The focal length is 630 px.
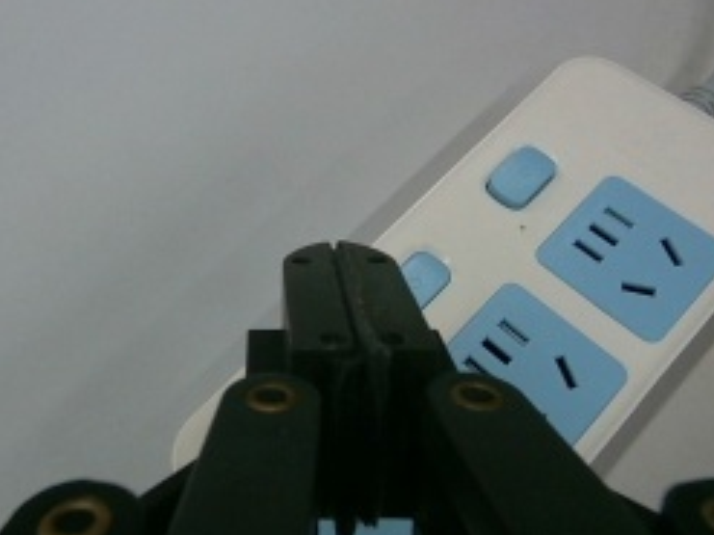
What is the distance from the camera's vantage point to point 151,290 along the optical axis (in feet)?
0.63

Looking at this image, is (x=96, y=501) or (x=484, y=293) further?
(x=484, y=293)

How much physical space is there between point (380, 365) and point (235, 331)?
0.11 metres

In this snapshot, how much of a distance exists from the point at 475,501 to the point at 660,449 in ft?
0.44

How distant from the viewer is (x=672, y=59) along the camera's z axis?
23.0cm

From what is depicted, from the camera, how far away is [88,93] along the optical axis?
0.741 feet

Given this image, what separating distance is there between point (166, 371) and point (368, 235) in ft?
0.25

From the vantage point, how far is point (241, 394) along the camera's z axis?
0.239ft

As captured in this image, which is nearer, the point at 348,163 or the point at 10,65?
the point at 348,163

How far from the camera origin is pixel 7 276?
195 mm

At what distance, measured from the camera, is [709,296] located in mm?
163

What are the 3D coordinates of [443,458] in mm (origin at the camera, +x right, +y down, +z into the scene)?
(9, 21, 70)

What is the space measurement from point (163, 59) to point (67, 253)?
0.09 m

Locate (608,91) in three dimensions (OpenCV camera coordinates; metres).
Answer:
(0.072, -0.051, 0.189)

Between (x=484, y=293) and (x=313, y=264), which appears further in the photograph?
(x=484, y=293)

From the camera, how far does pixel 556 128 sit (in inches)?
7.22

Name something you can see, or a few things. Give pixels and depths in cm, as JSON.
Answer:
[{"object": "blue button", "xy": [515, 172], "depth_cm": 17.5}]

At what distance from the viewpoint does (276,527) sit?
54 millimetres
